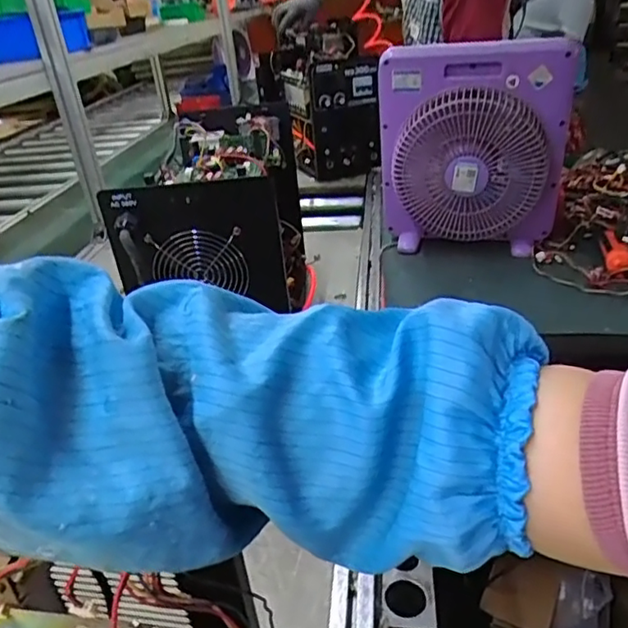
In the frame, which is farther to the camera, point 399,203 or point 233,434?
point 399,203

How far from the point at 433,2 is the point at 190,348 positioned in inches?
50.60

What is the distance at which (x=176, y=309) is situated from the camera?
25.5 cm

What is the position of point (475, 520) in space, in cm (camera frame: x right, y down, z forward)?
(6.1, 7.8, 22.4)

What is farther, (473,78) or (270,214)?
(473,78)

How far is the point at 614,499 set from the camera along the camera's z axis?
219 mm

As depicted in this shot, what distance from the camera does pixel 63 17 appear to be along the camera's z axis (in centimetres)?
132.2

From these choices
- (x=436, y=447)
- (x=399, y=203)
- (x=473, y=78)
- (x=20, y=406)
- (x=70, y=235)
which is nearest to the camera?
(x=20, y=406)

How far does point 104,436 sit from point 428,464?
0.399 feet

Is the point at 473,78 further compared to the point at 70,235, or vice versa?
the point at 70,235

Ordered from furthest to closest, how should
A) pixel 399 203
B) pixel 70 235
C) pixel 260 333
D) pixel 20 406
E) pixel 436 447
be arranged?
pixel 70 235 > pixel 399 203 > pixel 260 333 > pixel 436 447 > pixel 20 406

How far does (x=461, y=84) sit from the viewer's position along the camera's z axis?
950mm

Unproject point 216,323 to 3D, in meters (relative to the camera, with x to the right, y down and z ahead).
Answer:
(-0.041, 0.004, 0.250)

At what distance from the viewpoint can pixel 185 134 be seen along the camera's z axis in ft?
3.191

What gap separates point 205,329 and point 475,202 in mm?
845

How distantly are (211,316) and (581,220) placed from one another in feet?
3.206

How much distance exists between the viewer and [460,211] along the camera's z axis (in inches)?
40.04

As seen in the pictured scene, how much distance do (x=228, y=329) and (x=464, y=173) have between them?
2.615 feet

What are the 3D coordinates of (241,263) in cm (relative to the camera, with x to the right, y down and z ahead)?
(-8.7, -6.0, 70.4)

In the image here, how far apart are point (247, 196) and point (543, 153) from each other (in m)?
0.542

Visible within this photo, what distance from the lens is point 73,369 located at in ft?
0.734

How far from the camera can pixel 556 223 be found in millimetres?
1049

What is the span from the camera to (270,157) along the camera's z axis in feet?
3.080
